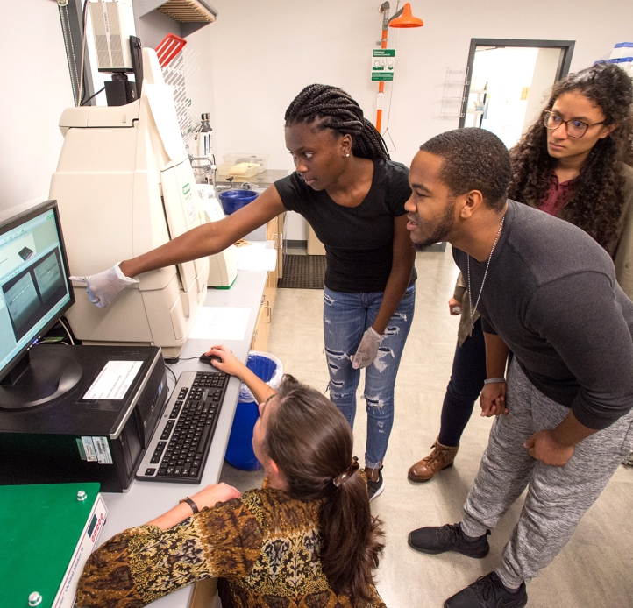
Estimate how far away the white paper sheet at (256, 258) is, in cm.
215.2
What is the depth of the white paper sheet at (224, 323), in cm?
154.7
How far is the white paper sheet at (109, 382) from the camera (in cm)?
97.1
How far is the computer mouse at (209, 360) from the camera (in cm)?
132.4
